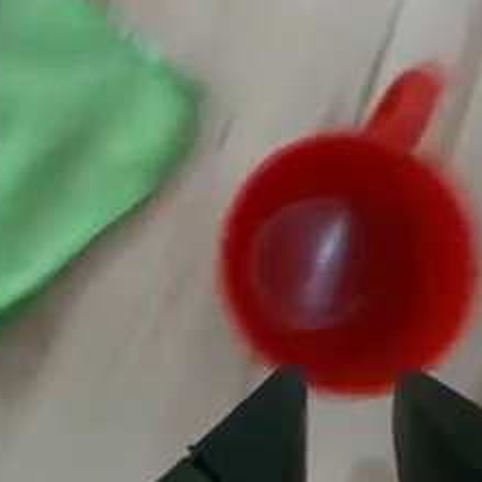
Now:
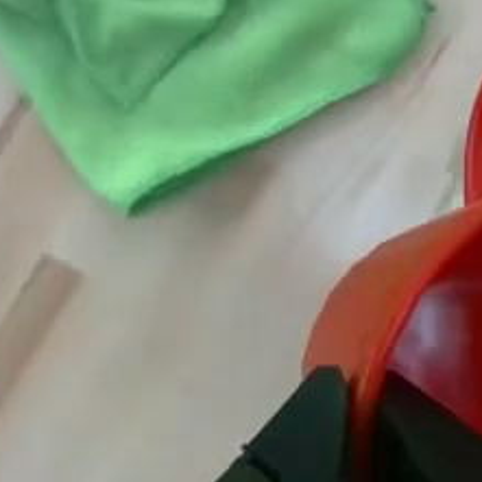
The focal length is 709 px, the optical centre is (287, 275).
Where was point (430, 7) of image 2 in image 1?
[195, 93]
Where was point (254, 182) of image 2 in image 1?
[39, 337]
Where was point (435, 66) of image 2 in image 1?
[222, 154]
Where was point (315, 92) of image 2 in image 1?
[83, 220]
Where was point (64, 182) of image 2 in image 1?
out of view
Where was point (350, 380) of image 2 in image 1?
on the gripper
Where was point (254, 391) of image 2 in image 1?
out of view
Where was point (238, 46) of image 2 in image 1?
out of view
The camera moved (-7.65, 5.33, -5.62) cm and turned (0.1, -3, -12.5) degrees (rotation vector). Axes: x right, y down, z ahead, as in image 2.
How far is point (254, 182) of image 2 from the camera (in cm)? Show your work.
Same point in image 1: (39, 337)
Lens distortion: small
Without the rotation = (39, 337) rotated by (-0.1, 3, 12.5) degrees = (72, 287)
Disparity in x = 72 - 254 = -182 px
Pixels from centre = 72 - 287 = -215 px
Depth = (focal length × move right - pixels from centre × move ahead) / disparity = (709 × (-7.65) - (-215) × (-5.62)) / (-182) = (-5423.85 - 1208.3) / (-182) = -6632.15 / (-182) = 36.4 cm
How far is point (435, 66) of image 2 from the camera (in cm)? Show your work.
Same point in image 1: (222, 154)
Lens distortion: small
Without the rotation = (222, 154) rotated by (-0.1, 3, 12.5) degrees = (286, 148)
Disparity in x = 286 - 435 = -149 px
Pixels from centre = 286 - 287 = -1 px
Depth = (focal length × move right - pixels from centre × move ahead) / disparity = (709 × (-7.65) - (-1) × (-5.62)) / (-149) = (-5423.85 - 5.62) / (-149) = -5429.47 / (-149) = 36.4 cm
